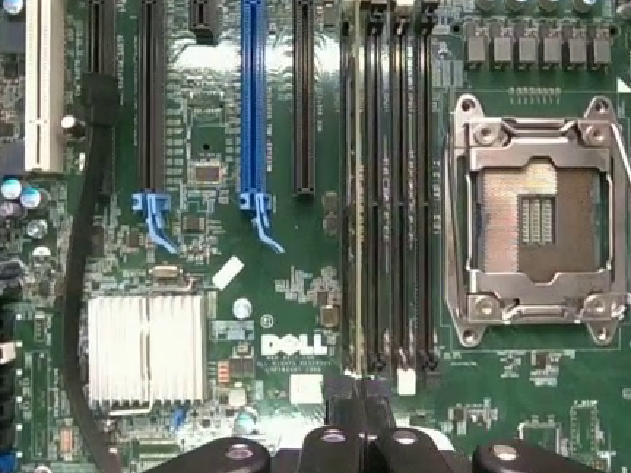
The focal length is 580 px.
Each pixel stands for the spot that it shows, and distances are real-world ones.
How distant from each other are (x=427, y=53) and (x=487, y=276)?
9.4 centimetres

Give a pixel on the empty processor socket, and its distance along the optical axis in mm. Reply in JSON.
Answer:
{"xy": [536, 219], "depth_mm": 234}

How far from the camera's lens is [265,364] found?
0.773ft

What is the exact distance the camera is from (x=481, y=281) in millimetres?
231

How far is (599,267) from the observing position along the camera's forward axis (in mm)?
234

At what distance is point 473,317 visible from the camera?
0.759 feet

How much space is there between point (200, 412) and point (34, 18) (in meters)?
0.167

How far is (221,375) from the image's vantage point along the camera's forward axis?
0.768 ft

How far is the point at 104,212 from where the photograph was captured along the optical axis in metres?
0.233

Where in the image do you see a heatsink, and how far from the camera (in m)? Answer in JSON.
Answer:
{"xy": [146, 351], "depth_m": 0.228}

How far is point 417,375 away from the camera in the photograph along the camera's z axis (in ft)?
0.748

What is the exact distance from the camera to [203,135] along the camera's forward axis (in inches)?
9.18

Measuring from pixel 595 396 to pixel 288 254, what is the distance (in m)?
0.141

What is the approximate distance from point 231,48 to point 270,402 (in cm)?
14.5

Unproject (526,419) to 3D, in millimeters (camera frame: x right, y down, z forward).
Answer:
(88, 76, 239)

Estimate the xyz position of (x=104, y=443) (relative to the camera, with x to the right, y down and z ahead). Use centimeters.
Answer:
(-8.5, 8.3, 23.4)

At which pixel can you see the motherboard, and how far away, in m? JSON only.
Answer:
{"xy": [224, 152], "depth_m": 0.233}
